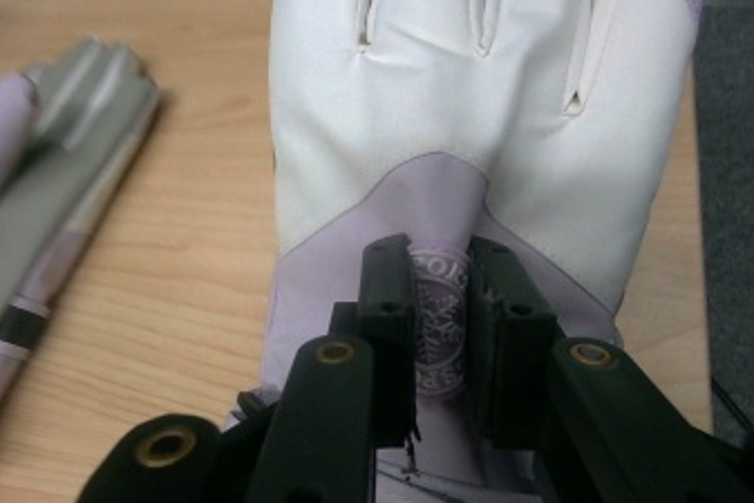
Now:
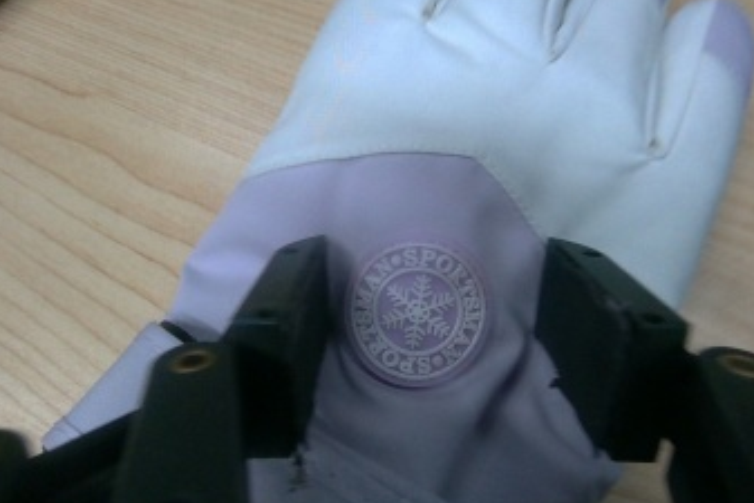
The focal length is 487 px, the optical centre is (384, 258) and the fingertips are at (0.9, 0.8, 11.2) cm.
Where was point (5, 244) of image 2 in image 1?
[169, 356]
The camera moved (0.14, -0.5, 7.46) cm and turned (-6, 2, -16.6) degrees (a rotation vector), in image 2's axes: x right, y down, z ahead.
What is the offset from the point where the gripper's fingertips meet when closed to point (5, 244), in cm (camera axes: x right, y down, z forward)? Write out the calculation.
Match in image 1: (169, 356)
Lens distortion: small
Corrected for the turn = (169, 356) rotated by (6, -2, 16.6) degrees = (139, 238)
Parallax in x = 139 - 5 = 134 px
Pixels from centre = 139 - 384 = -245 px
Depth = (focal length * move right - pixels from centre * move ahead) / parallax = (487 * 0.14 - (-245) * 7.46) / 134 = (68.18 - (-1827.7)) / 134 = 1895.88 / 134 = 14.1 cm
Right of the camera = (x - centre x) * depth / focal length = (5 - 384) * 14.1 / 487 = -11.0 cm
Down from the camera = (y - centre y) * depth / focal length = (244 - 258) * 14.1 / 487 = -0.4 cm
From the fingertips = (right, down, depth) - fingertips = (-11.0, -0.4, 14.1) - (0.9, 0.8, 11.2) = (-11.9, -1.2, 2.9) cm
Between the fingers? no
